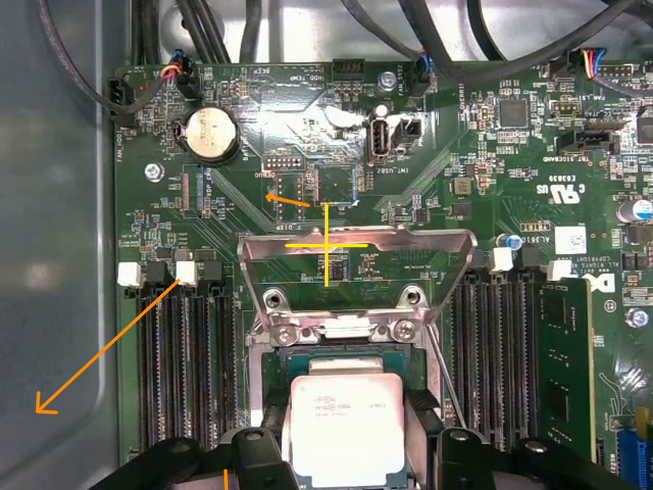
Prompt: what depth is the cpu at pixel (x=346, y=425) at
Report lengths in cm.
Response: 14.8 centimeters

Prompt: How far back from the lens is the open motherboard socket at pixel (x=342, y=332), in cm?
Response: 15.7 centimeters

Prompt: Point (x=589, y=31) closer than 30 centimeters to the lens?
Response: yes

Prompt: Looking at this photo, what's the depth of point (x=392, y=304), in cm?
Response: 16.3 centimeters

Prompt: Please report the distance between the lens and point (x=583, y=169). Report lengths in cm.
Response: 16.7 centimeters

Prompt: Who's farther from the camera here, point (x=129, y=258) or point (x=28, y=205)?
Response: point (x=129, y=258)

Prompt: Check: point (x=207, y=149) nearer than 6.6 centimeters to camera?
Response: no

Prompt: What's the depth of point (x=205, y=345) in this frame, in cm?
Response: 15.9 centimeters

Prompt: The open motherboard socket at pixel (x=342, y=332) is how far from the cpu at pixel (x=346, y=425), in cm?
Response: 3.4 centimeters

